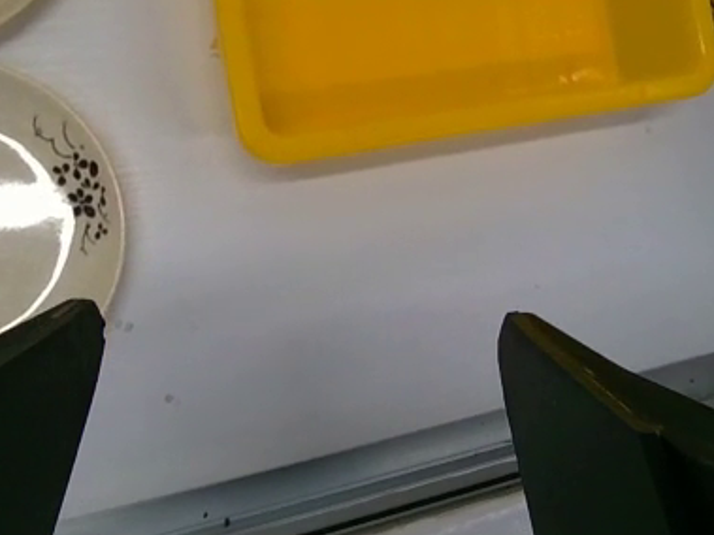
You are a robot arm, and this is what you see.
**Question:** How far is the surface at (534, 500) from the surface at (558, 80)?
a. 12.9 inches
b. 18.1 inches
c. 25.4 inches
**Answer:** a

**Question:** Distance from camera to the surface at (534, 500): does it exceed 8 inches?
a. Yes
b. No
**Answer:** b

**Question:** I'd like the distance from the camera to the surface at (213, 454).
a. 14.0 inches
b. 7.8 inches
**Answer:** a

